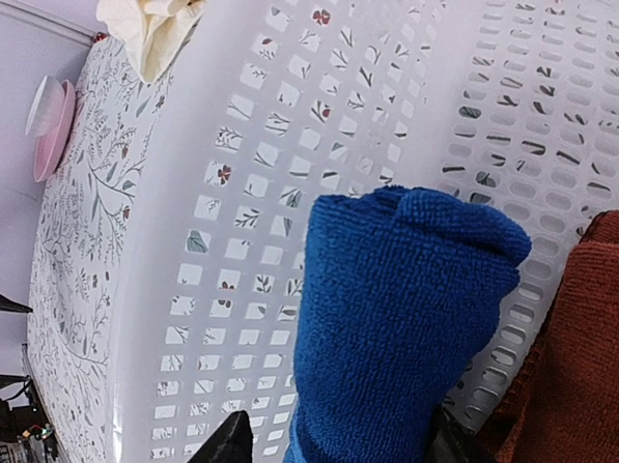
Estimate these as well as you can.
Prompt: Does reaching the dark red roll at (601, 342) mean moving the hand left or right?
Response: Right.

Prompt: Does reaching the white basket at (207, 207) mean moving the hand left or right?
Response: Left.

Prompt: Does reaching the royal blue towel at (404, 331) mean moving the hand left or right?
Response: Right.

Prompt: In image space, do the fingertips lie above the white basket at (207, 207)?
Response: No.

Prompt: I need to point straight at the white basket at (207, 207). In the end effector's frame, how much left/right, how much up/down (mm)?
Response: Left 38 mm, up 56 mm.

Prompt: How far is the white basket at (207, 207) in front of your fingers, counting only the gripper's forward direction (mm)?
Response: 32 mm.

